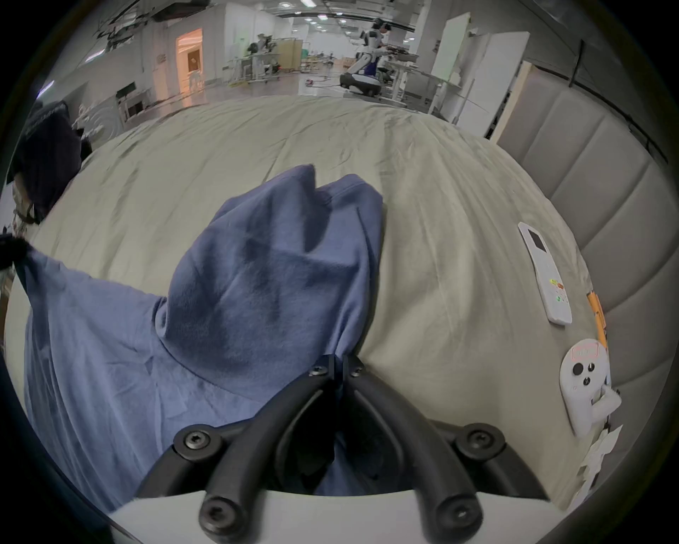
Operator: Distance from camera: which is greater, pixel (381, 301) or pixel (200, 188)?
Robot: Pixel (200, 188)
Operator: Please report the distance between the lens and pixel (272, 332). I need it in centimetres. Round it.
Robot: Around 10 cm
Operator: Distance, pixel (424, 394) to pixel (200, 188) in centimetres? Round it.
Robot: Around 26 cm
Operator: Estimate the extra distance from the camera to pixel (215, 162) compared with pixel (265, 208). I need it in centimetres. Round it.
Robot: Around 7 cm
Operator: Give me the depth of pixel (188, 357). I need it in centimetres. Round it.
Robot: Around 9 cm
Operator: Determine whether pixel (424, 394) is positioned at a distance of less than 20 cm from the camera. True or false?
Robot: True
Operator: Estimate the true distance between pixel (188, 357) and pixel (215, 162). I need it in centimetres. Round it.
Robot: Around 22 cm
